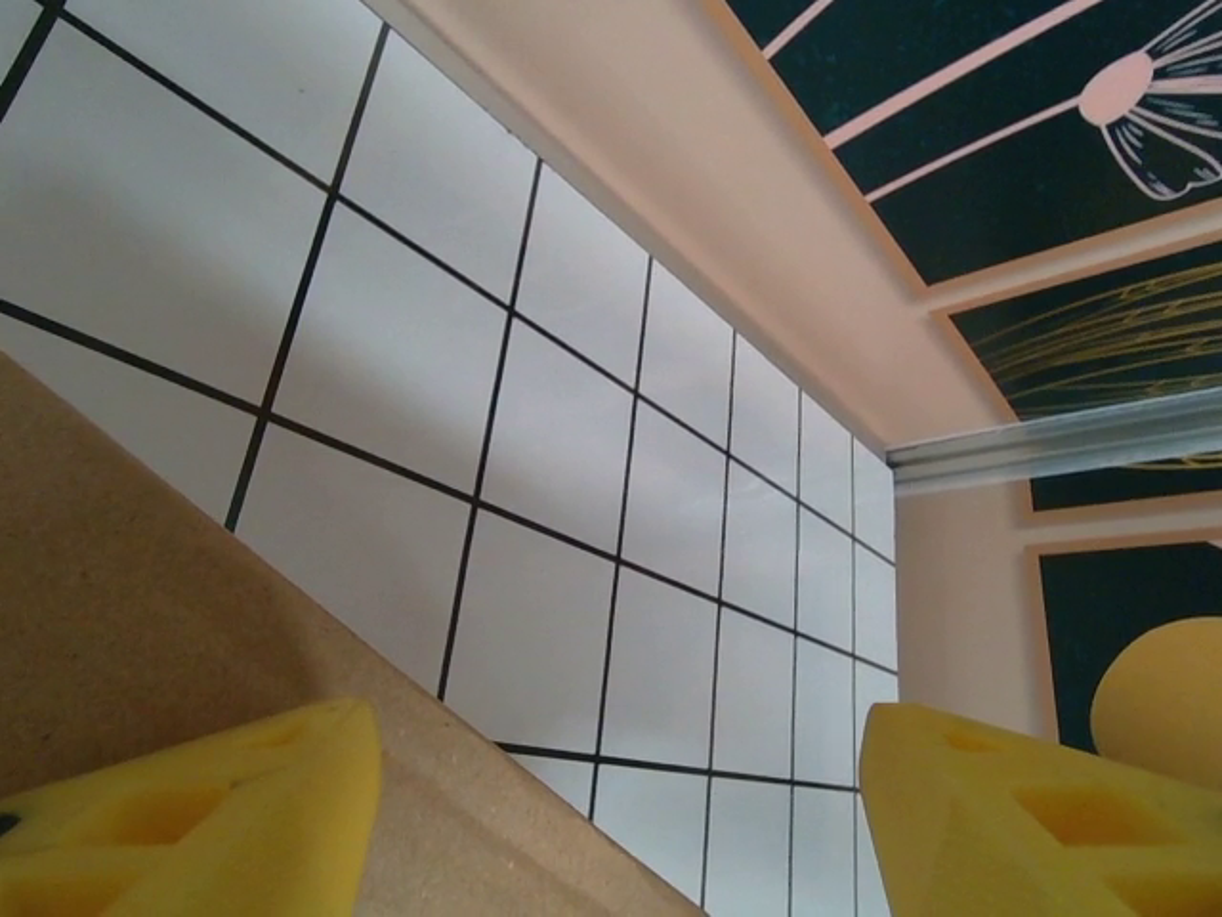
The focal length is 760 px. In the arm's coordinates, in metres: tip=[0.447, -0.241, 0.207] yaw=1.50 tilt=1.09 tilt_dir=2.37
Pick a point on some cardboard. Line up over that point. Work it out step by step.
Cardboard: at (149, 635)
Where the gripper would land: (461, 729)
Gap right in the image ~ -0.045 m
Gap up in the image ~ 0.012 m
Image right, in the arm's axes = (cos(yaw), sin(yaw)) = (cos(1.50), sin(1.50)) = (0.071, 0.997)
Image up, in the arm's axes = (-sin(yaw), cos(yaw)) = (-0.997, 0.071)
Move = gap right * image right + gap up * image up = -0.045 * (0.071, 0.997) + 0.012 * (-0.997, 0.071) = (-0.015, -0.044) m
Goal = tip + move = (0.447, -0.241) + (-0.015, -0.044) = (0.432, -0.285) m
Length of the move = sqrt((-0.015)**2 + (-0.044)**2) = 0.046 m
Lined up already (within 0.02 m)? 0.046 >= 0.02, so no
